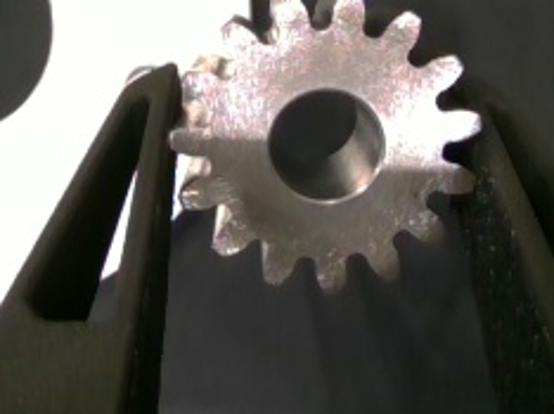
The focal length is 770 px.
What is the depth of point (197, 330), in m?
0.186
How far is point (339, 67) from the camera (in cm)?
10.2
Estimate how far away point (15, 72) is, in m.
0.179
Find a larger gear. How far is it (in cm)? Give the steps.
Pixel: (327, 204)
Edge pixels: (225, 37), (410, 233)
Size in the image = sqrt((410 - 225)**2 + (233 - 37)**2) = 270 px
Actual size ~ 3.8 cm
Distance from the camera = focal length * actual size / size in the image = 770 * 3.8 / 270 = 10.8 cm
